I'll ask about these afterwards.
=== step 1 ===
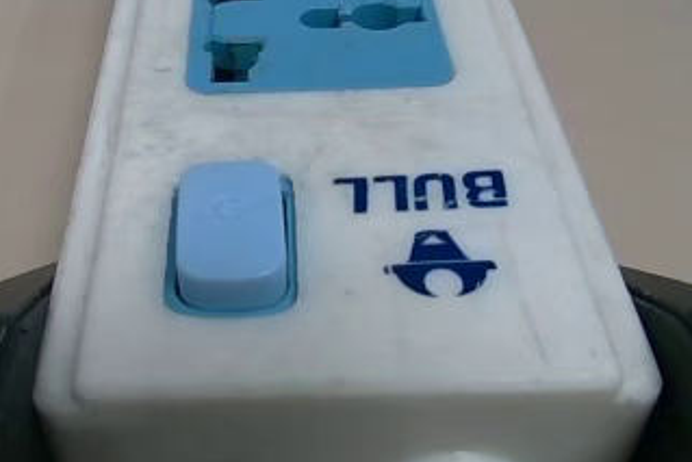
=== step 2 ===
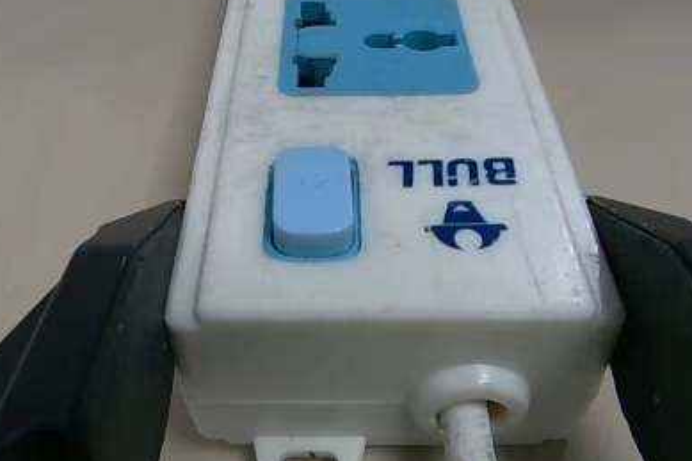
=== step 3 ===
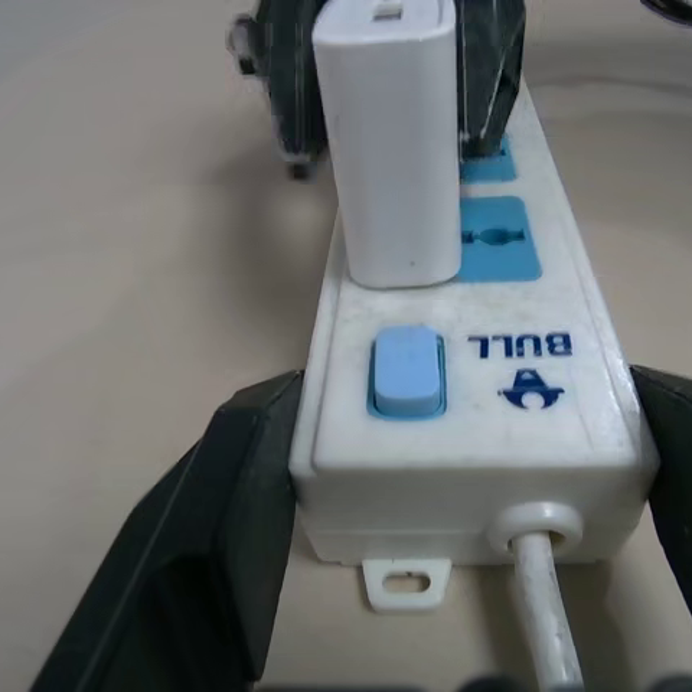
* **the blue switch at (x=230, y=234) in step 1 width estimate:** 1.2 cm
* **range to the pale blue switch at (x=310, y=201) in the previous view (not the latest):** 8.7 cm
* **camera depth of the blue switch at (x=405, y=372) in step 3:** 9.1 cm
